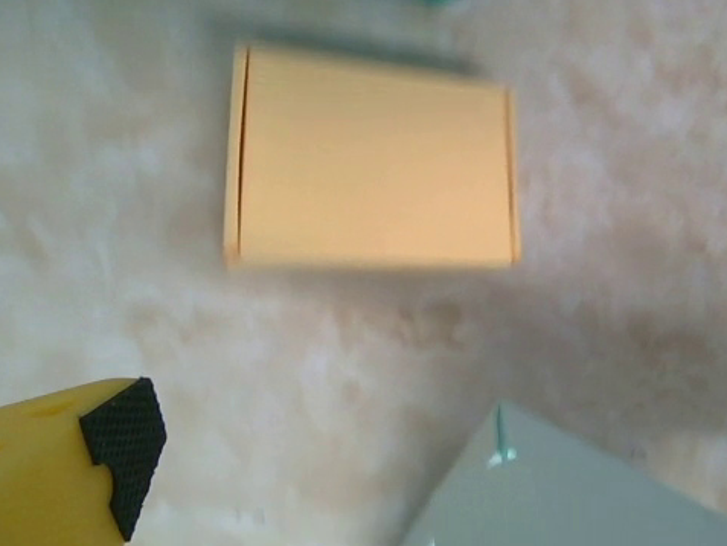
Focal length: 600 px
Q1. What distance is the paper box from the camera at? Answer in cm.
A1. 30.3 cm

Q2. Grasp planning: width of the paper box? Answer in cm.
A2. 15.1 cm

